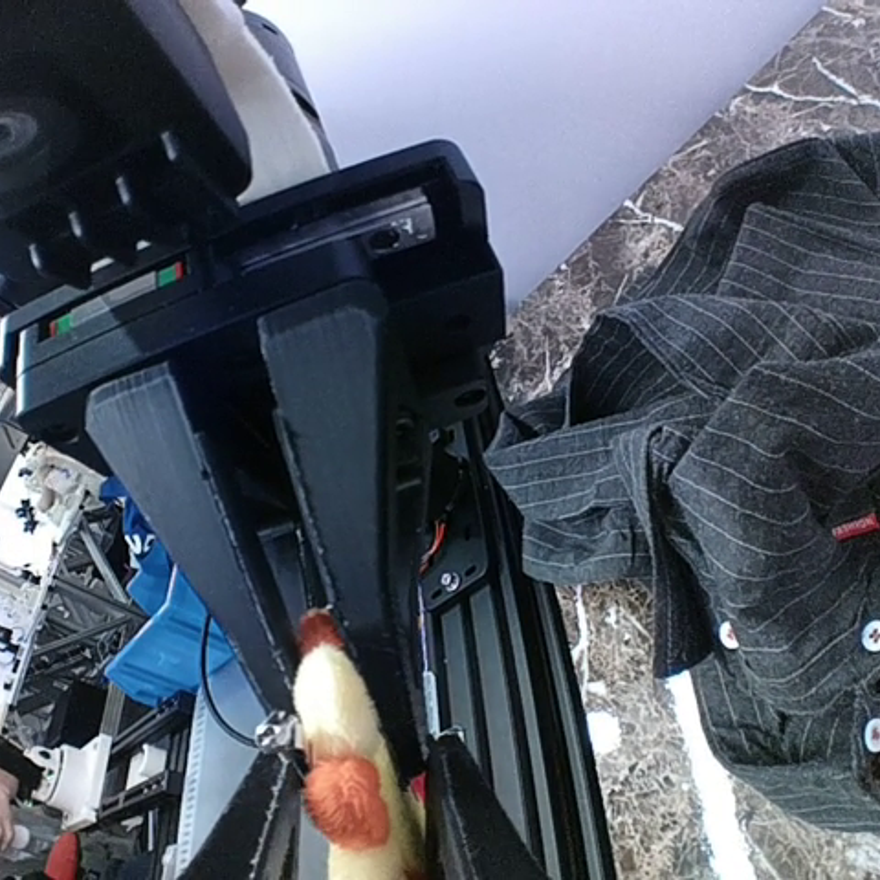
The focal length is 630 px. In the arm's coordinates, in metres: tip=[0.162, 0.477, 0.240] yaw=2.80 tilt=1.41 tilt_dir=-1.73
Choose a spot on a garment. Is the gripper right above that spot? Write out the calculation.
Garment: at (745, 448)
Where the gripper would land: (388, 766)
Gap right in the image ~ 0.068 m
Gap up in the image ~ 0.091 m
Image right, in the arm's axes = (cos(yaw), sin(yaw)) = (cos(2.80), sin(2.80)) = (-0.942, 0.335)
Image up, in the arm's axes = (-sin(yaw), cos(yaw)) = (-0.335, -0.942)
Move = gap right * image right + gap up * image up = 0.068 * (-0.942, 0.335) + 0.091 * (-0.335, -0.942) = (-0.095, -0.063) m
New position = tip + move = (0.162, 0.477) + (-0.095, -0.063) = (0.067, 0.414) m
Distance to move = sqrt((-0.095)**2 + (-0.063)**2) = 0.114 m
Lined up (within 0.02 m)? 0.114 >= 0.02, so no
